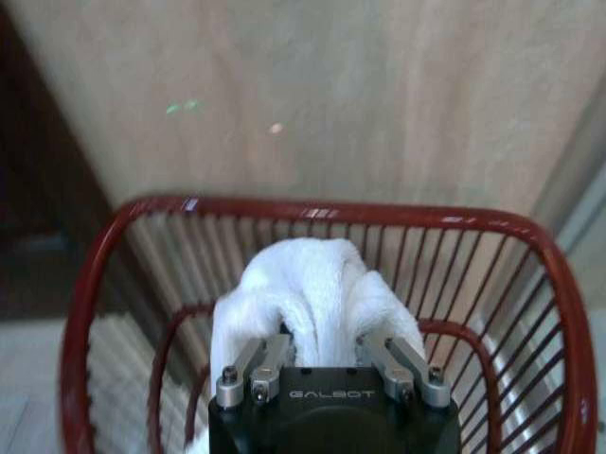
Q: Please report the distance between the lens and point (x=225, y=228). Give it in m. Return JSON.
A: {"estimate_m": 0.365}
